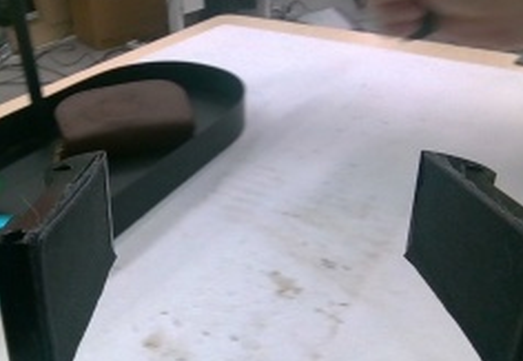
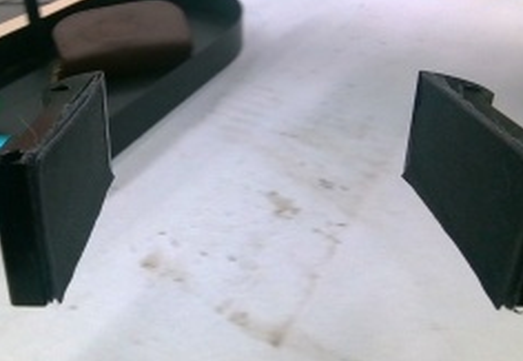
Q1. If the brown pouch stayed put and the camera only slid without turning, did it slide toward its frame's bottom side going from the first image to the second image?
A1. Yes

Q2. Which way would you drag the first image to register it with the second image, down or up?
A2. Up

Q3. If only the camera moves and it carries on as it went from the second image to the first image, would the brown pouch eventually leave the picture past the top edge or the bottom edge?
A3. The bottom edge

